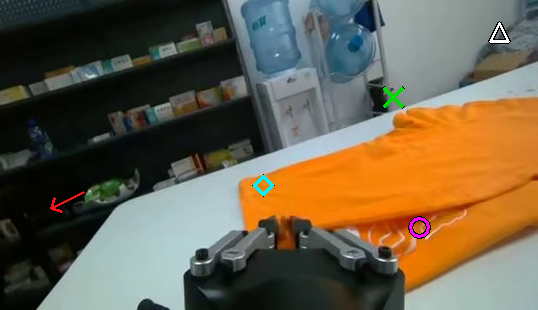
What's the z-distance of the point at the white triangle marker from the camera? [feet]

6.9 feet.

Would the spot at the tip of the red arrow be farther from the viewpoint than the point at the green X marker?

no

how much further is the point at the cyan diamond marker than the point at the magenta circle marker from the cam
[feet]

0.6 feet.

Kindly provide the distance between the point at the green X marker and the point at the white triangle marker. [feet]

roughly 3.2 feet

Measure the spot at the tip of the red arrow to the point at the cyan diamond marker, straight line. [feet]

Roughly 5.9 feet.

